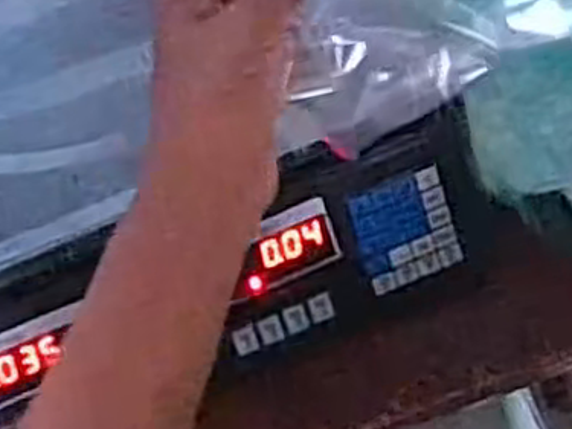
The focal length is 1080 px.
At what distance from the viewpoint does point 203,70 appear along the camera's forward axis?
0.406m

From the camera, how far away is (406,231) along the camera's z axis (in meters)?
0.633

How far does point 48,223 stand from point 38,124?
5.6cm

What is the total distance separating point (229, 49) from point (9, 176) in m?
0.222

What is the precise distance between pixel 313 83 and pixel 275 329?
248 mm

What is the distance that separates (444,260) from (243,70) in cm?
27.4

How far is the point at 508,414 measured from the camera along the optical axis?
1032 mm

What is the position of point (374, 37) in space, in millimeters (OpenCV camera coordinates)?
(36, -72, 436)

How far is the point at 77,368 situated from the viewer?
367mm

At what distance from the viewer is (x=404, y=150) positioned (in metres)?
0.618

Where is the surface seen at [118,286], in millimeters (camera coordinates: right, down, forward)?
(-58, 25, 378)

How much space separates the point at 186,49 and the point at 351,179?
0.225 metres

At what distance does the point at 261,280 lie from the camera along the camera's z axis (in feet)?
2.051

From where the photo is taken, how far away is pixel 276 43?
1.354ft

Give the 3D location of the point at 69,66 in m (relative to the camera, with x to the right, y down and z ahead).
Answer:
(-0.124, -0.085, 0.617)

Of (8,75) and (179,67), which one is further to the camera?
(8,75)

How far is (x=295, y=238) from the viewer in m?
0.620

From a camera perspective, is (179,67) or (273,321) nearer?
(179,67)

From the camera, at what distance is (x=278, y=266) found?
62.3cm

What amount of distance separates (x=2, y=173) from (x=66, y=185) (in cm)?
3.5
